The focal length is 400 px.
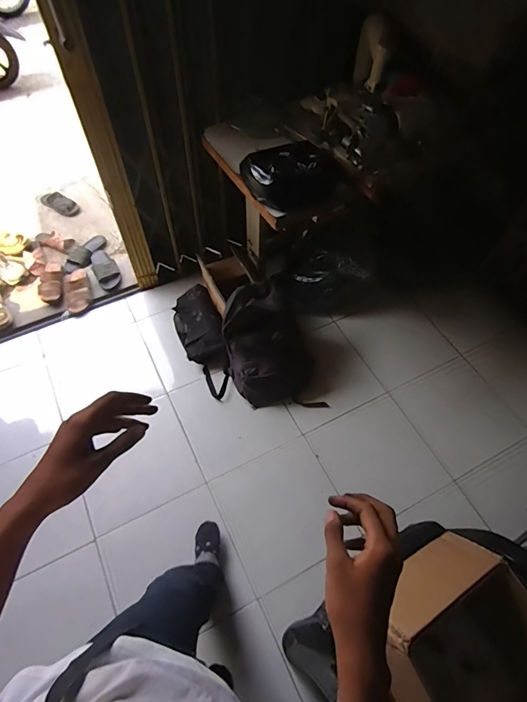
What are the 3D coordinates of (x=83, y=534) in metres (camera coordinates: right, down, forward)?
(-0.606, 0.617, 1.360)

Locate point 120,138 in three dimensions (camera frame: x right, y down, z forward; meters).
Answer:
(-0.483, -0.717, 1.366)

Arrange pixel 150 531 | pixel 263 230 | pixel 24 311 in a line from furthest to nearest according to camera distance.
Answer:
pixel 24 311 → pixel 263 230 → pixel 150 531

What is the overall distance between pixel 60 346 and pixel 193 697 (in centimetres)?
161.4

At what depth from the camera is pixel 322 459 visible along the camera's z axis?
1.539 m

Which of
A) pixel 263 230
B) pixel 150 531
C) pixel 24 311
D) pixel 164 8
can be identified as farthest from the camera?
pixel 24 311

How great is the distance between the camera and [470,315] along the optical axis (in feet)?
5.859

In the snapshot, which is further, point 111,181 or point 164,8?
point 111,181

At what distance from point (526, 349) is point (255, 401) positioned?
1.196 meters

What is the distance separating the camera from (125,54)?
1184 millimetres

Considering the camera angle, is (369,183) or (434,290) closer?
(369,183)

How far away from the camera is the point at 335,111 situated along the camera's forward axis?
1.223 meters

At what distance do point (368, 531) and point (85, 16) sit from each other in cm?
137.7

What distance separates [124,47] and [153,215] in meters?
0.595

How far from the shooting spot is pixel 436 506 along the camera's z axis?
142.1 centimetres

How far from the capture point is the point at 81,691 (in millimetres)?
424

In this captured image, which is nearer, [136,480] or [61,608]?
[61,608]

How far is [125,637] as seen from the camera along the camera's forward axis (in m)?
0.531

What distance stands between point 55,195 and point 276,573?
2.177 m

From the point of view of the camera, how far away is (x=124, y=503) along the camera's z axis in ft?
4.659

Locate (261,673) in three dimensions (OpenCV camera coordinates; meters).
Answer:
(-0.006, 0.945, 1.185)

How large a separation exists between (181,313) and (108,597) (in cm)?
106.1

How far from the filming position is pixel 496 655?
966 millimetres
